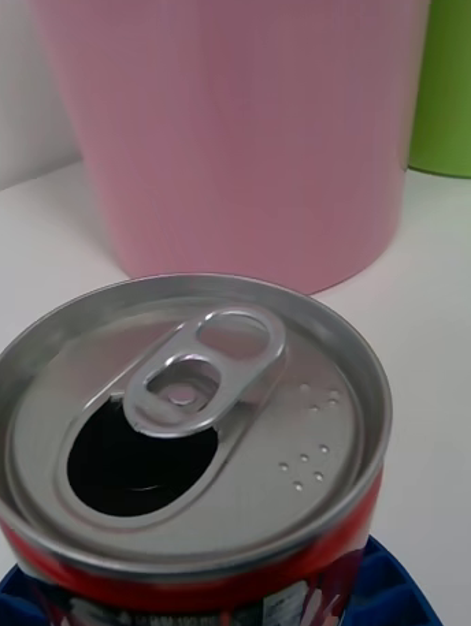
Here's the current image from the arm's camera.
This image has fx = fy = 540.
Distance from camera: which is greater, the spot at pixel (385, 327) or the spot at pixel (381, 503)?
spot at pixel (385, 327)
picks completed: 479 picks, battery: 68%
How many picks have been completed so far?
479 picks
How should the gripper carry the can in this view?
Keep it upright and squeeze gently, since it is open and any liquid inside could spill.
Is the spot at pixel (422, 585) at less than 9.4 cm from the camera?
No
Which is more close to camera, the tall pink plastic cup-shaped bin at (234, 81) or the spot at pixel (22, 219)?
tall pink plastic cup-shaped bin at (234, 81)
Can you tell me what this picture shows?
A close view of the top of an opened drink can with a pull tab, with a pink container and part of a green one behind it on a white surface.
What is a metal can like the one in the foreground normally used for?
Holding a drink
